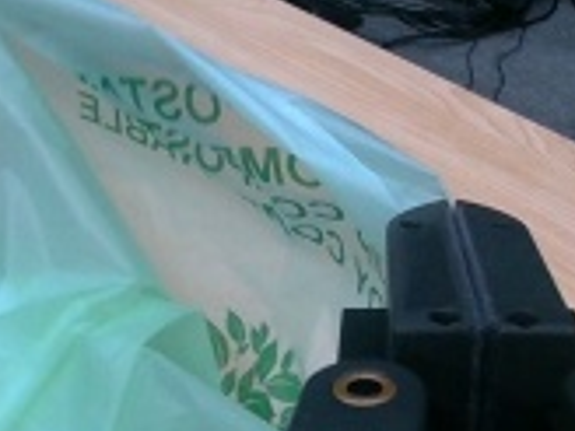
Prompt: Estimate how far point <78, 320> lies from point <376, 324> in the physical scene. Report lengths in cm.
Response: 8.6 cm

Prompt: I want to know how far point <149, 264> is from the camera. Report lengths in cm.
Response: 16.5 cm

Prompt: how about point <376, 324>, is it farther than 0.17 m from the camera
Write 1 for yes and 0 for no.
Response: 0

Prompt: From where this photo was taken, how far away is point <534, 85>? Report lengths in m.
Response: 1.620 m

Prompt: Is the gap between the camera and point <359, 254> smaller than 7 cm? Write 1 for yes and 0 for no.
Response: 0

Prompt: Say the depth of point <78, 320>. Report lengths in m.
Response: 0.160 m

